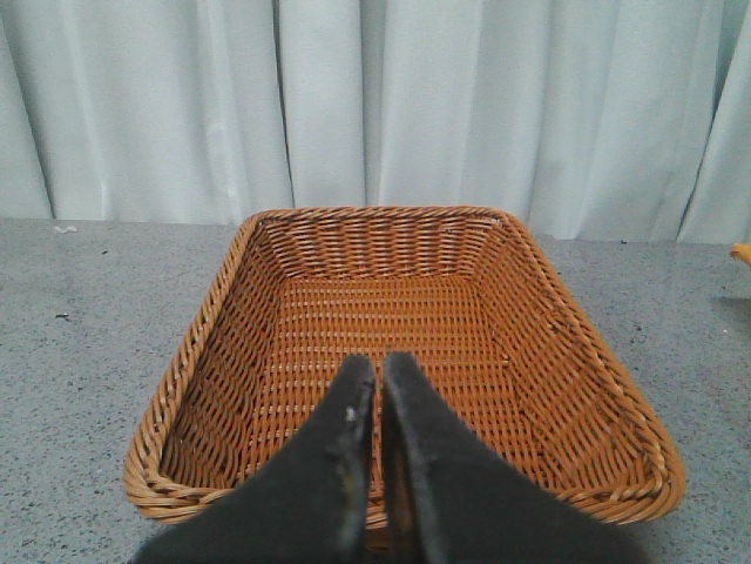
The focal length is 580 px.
how much distance between gripper fingers and the brown basket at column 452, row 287
A. 15 inches
B. 29 inches
Answer:
A
